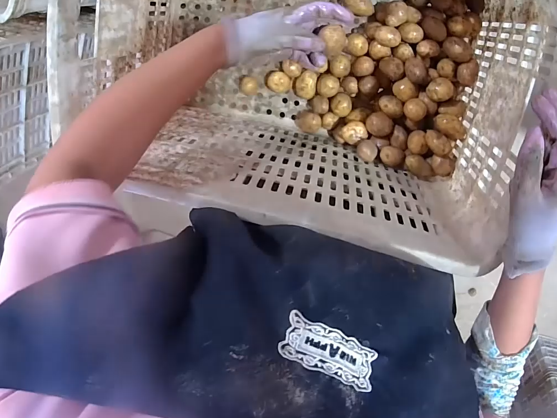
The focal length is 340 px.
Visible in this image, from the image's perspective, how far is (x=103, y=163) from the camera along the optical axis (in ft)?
0.928

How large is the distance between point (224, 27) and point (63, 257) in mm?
290

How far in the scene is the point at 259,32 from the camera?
0.333 m

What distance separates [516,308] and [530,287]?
0.085 feet

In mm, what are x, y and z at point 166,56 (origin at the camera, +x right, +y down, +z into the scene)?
(-111, -157, 311)

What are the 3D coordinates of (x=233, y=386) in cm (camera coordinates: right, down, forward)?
(-2.1, 8.7, 15.0)

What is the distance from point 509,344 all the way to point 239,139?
0.437 m

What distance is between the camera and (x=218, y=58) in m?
0.348

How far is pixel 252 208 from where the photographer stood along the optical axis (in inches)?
13.40

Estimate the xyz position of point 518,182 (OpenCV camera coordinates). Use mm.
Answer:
(206, -26, 240)

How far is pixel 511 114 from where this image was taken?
319mm

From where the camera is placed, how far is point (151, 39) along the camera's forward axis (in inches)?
18.13

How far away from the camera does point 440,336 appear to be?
0.751 feet

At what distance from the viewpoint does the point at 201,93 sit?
1.851ft

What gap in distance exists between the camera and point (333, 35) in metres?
0.361
